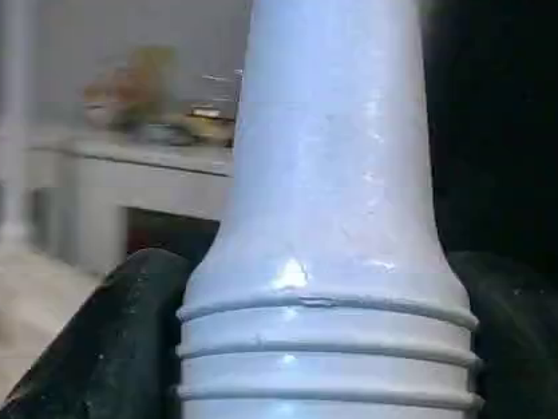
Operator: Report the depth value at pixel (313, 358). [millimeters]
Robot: The camera is 69 mm from pixel (313, 358).
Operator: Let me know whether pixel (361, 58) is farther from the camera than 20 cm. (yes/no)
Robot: no
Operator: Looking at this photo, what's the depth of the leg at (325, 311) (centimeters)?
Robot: It's 7 cm away.
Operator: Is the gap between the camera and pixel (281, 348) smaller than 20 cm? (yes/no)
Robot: yes
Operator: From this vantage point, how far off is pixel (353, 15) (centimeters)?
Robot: Pixel (353, 15) sits about 9 cm away.
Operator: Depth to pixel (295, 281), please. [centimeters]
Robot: Roughly 7 cm from the viewpoint.
